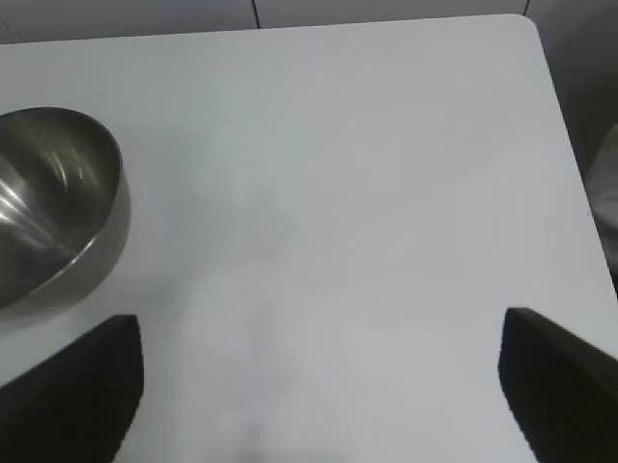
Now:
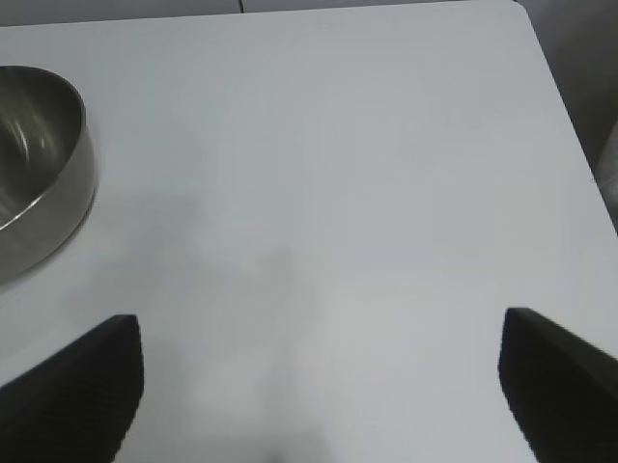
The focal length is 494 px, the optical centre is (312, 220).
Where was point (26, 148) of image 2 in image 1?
[64, 177]
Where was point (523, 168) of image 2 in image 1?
[522, 195]
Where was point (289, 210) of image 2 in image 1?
[306, 238]
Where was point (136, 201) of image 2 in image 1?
[168, 228]
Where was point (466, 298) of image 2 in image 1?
[465, 324]
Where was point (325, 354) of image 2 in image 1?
[340, 376]
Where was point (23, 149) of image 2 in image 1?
[61, 179]
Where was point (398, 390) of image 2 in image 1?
[403, 409]
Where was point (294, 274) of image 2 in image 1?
[312, 300]
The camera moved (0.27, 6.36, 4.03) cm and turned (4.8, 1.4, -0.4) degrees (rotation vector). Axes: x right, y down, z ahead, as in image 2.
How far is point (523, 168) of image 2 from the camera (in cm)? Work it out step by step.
In image 1: (522, 195)
Lens distortion: small
Without the rotation = (522, 195) rotated by (-4.8, -1.4, 0.4) degrees = (508, 238)
Disparity in y = 238 - 168 = 70 px
Pixels from centre = 238 - 220 = 18 px
Depth = (focal length × move down - pixels from centre × move ahead) / disparity = (494 × 6.36 - 18 × 4.03) / 70 = (3141.84 - 72.54) / 70 = 3069.3 / 70 = 43.8 cm
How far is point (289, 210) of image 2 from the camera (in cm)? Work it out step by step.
In image 1: (306, 238)
Lens distortion: small
Without the rotation = (306, 238) rotated by (-4.8, -1.4, 0.4) degrees = (294, 280)
Disparity in y = 280 - 210 = 70 px
Pixels from centre = 280 - 220 = 60 px
Depth = (focal length × move down - pixels from centre × move ahead) / disparity = (494 × 6.36 - 60 × 4.03) / 70 = (3141.84 - 241.8) / 70 = 2900.04 / 70 = 41.4 cm
